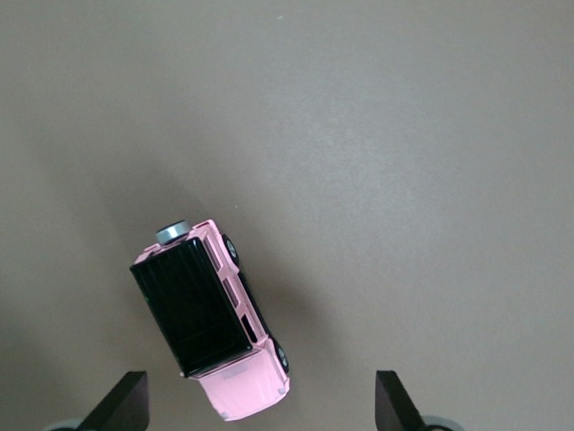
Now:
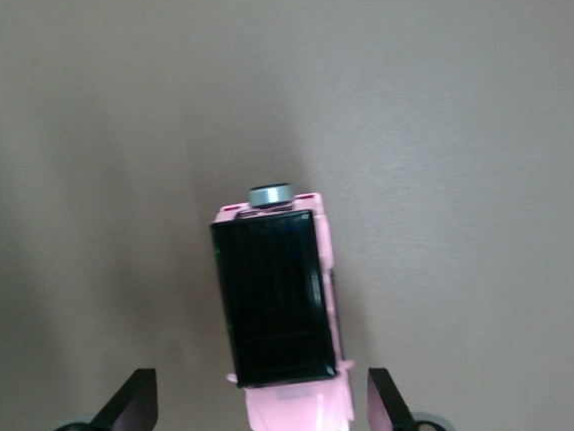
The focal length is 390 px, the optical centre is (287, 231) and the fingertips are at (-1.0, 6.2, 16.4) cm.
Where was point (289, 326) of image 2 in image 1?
[208, 324]
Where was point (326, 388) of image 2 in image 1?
[256, 360]
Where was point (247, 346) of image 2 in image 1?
[182, 346]
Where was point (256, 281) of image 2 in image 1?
[174, 299]
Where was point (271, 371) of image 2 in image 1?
[204, 358]
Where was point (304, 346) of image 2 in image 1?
[221, 333]
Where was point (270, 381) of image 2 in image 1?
[208, 366]
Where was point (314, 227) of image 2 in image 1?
[205, 249]
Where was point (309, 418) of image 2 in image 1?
[252, 387]
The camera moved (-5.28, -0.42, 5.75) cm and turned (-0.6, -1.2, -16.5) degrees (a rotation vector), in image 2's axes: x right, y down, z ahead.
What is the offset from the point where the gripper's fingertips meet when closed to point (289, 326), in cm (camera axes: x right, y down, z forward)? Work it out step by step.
Match in image 1: (208, 324)
Lens distortion: small
With the camera's turn undone = (208, 324) rotated by (0.6, 1.2, 16.5) degrees = (194, 294)
Disparity in x = 194 - 289 = -95 px
Pixels from centre = 194 - 287 = -93 px
Depth = (focal length * move right - pixels from centre * move ahead) / disparity = (390 * (-5.28) - (-93) * 5.75) / (-95) = (-2059.2 - (-534.75)) / (-95) = -1524.45 / (-95) = 16.0 cm
Right of the camera = (x - centre x) * depth / focal length = (289 - 287) * 16.0 / 390 = 0.1 cm
Down from the camera = (y - centre y) * depth / focal length = (326 - 231) * 16.0 / 390 = 3.9 cm
Offset = (right, down, depth) - fingertips = (0.1, 3.9, 16.0) - (-1.0, 6.2, 16.4) = (1.1, -2.3, -0.4) cm
Between the fingers? no
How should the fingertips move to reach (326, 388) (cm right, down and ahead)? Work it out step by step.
Match in image 1: (256, 360)
Lens distortion: small
With the camera's turn undone = (256, 360) rotated by (0.6, 1.2, 16.5) degrees = (230, 342)
Disparity in x = 230 - 326 = -96 px
Pixels from centre = 230 - 287 = -57 px
Depth = (focal length * move right - pixels from centre * move ahead) / disparity = (390 * (-5.28) - (-57) * 5.75) / (-96) = (-2059.2 - (-327.75)) / (-96) = -1731.45 / (-96) = 18.0 cm
Right of the camera = (x - centre x) * depth / focal length = (326 - 287) * 18.0 / 390 = 1.8 cm
Down from the camera = (y - centre y) * depth / focal length = (388 - 231) * 18.0 / 390 = 7.2 cm
Offset = (right, down, depth) - fingertips = (1.8, 7.2, 18.0) - (-1.0, 6.2, 16.4) = (2.8, 1.0, 1.6) cm
Between the fingers? maybe
